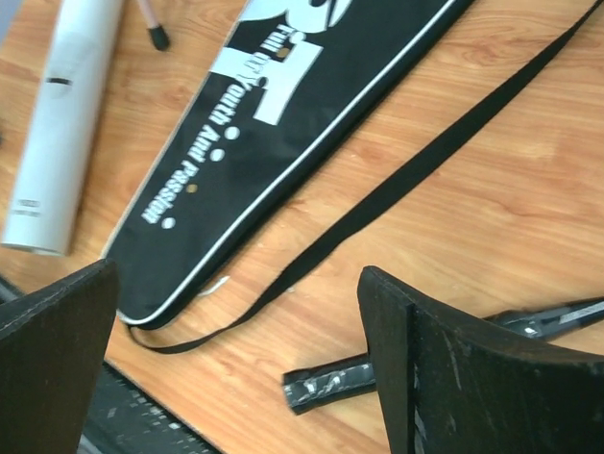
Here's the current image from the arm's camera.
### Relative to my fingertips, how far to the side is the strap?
131 mm to the right

